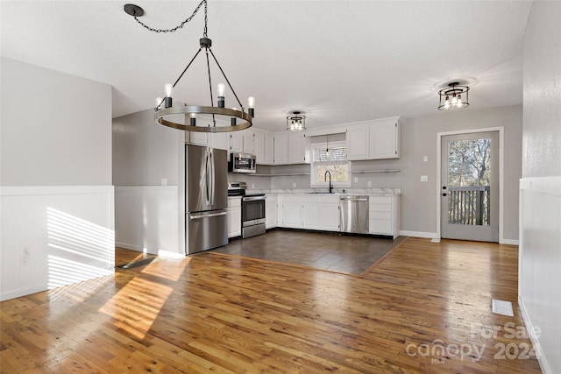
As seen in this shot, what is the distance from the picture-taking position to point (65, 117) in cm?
335

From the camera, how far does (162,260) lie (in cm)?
438

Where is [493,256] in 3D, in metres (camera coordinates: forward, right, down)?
(4.40, 3.12, 1.01)

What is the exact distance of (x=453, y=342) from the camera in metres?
2.05

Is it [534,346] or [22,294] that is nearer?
[534,346]

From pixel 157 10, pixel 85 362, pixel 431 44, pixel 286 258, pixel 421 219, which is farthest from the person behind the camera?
pixel 421 219

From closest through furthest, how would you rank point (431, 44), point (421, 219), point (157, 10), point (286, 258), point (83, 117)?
point (157, 10) < point (431, 44) < point (83, 117) < point (286, 258) < point (421, 219)

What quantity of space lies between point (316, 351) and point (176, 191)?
3.35 m

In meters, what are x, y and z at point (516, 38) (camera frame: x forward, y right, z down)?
(2.70, 2.12, -1.33)

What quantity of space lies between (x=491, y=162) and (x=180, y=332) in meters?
5.69

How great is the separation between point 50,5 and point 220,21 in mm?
1206

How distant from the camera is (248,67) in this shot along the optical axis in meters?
3.35

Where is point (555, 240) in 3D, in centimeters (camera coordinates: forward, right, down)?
(153, 140, 27)

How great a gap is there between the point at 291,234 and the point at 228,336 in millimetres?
4431

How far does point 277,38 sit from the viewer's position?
268 centimetres

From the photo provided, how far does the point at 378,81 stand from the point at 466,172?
3.00 meters

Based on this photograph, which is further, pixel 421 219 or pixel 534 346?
pixel 421 219

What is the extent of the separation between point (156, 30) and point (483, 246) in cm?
564

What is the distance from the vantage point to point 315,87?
13.2ft

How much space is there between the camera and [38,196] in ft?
10.3

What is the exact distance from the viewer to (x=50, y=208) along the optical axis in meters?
3.22

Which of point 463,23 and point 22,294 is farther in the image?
point 22,294

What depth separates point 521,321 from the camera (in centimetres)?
233
